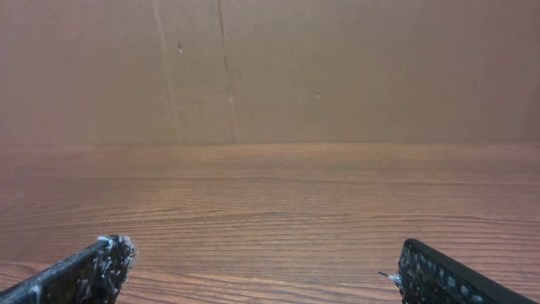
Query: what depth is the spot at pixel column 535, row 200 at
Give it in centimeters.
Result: Its depth is about 39 cm.
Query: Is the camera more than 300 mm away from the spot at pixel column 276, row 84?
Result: yes
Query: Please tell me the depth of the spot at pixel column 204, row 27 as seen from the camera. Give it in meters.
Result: Maybe 0.56 m.
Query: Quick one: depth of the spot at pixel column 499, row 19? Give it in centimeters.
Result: Approximately 49 cm.
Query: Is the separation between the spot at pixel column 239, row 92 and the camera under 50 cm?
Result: no
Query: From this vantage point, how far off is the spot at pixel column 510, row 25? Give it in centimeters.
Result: The depth is 49 cm.
